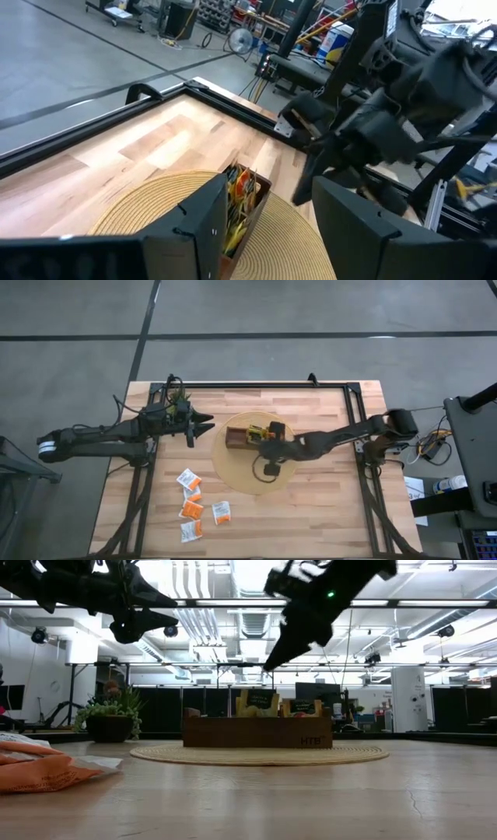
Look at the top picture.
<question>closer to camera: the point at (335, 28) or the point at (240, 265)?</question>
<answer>That would be the point at (240, 265).</answer>
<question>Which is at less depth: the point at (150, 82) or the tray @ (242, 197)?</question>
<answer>The tray @ (242, 197), by the look of it.</answer>
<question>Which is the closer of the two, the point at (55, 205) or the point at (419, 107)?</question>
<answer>The point at (419, 107), it seems.</answer>
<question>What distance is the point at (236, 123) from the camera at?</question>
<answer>Roughly 27.8 in.</answer>
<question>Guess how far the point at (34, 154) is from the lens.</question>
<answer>I'd estimate 13.9 in.</answer>
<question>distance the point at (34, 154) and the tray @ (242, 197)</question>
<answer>Around 11.9 in.</answer>
